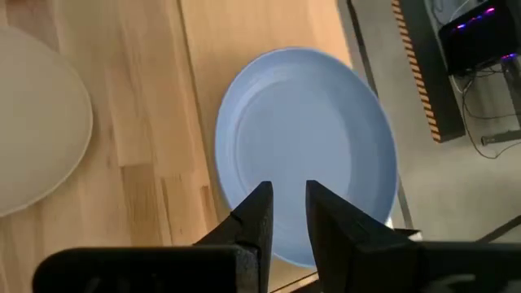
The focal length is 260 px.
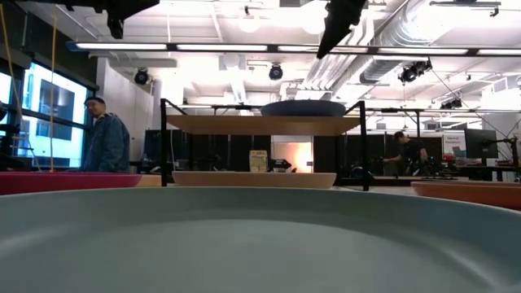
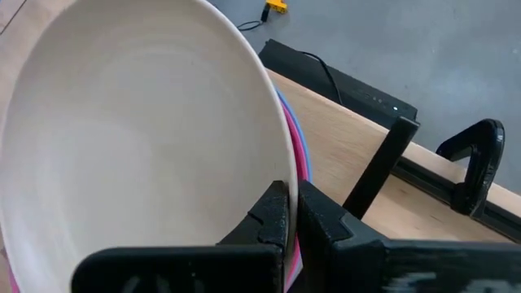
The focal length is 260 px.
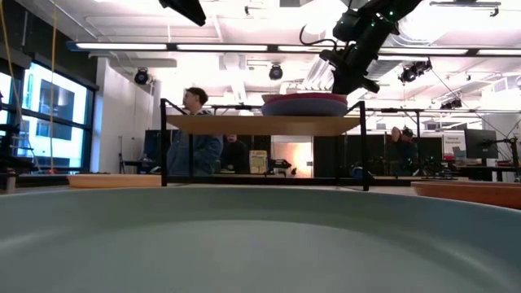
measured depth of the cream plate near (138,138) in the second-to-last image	17 cm
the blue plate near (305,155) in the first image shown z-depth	24 cm
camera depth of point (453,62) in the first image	217 cm
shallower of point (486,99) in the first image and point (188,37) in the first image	point (188,37) in the first image
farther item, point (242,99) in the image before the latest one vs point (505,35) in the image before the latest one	point (505,35) in the image before the latest one
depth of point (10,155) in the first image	28 cm
